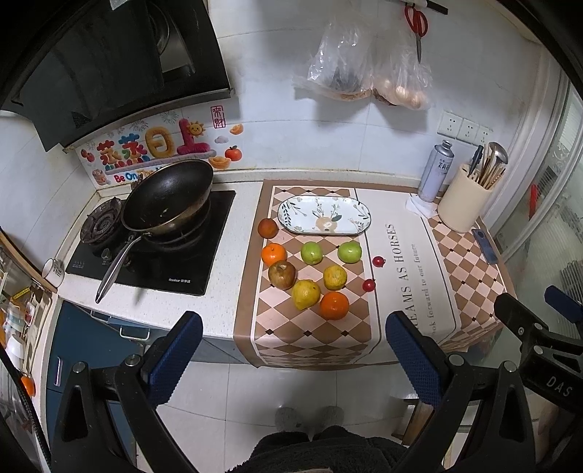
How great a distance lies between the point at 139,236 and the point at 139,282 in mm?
161

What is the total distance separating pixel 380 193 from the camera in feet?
2.48

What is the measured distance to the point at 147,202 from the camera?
2.036ft

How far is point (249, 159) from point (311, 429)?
1.29 meters

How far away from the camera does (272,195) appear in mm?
746

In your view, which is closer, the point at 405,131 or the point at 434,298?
the point at 434,298

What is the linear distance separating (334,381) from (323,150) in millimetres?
1117

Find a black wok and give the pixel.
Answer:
[168,196]

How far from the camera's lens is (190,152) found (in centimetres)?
70.9

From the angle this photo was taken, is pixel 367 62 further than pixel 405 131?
No

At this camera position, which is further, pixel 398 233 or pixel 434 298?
pixel 398 233

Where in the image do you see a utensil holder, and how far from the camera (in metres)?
(461, 203), 0.569 metres

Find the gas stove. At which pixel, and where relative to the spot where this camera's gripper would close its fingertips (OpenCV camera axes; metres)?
[153, 250], offset (-0.441, -0.022, 0.477)

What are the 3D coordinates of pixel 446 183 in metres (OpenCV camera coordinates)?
(0.639, -0.262, 0.739)

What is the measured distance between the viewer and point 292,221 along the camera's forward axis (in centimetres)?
66.2

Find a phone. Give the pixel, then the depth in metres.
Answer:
(484, 245), 0.586 metres

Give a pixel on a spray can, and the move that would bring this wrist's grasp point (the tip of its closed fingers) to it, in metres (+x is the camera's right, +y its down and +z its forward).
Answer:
(435, 170), offset (0.495, -0.299, 0.497)

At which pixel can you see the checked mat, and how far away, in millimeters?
(276,338), 461 millimeters

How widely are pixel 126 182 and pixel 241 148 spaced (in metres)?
0.61

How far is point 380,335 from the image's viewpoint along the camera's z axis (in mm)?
455

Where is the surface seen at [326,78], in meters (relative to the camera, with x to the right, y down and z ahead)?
(0.077, -0.387, 0.400)

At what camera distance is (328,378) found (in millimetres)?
1051

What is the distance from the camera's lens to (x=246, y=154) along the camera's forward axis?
2.385ft
